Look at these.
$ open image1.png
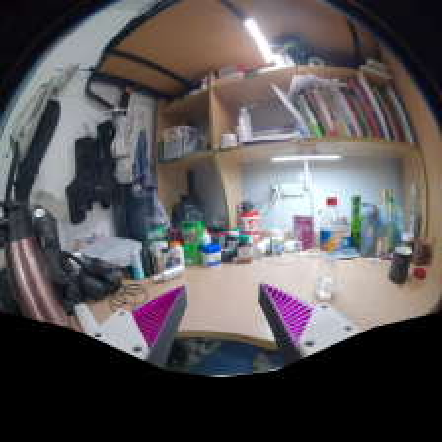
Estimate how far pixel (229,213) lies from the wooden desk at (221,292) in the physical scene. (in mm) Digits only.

445

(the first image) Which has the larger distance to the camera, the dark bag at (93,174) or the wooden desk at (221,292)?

dark bag

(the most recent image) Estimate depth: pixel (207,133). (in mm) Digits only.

1053

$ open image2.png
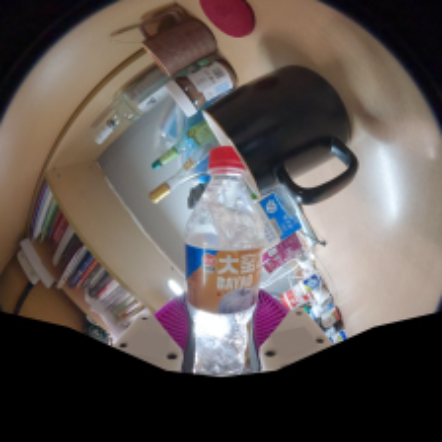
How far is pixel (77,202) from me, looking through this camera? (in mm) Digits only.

338

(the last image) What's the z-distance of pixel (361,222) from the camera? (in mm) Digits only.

154

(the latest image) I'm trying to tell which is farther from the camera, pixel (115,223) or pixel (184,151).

pixel (115,223)

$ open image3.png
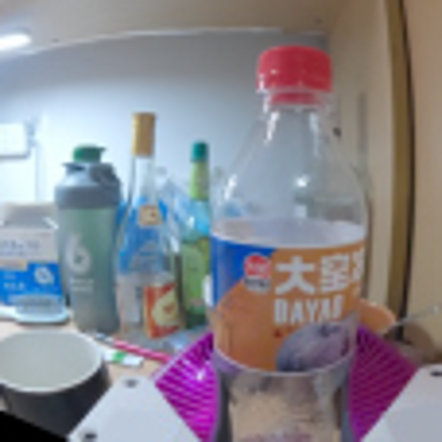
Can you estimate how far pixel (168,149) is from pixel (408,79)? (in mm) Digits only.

514

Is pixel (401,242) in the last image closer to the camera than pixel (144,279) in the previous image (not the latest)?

Yes

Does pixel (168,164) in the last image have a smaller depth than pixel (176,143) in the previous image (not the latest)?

No

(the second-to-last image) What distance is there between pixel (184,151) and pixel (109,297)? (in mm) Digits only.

517

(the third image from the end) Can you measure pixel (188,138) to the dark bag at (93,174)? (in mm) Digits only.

484

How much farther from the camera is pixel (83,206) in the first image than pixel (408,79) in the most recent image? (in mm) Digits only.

256

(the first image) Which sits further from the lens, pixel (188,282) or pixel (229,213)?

pixel (229,213)

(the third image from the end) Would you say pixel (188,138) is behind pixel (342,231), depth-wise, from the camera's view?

Yes

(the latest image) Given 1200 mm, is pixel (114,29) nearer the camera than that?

Yes

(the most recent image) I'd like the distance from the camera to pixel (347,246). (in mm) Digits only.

89

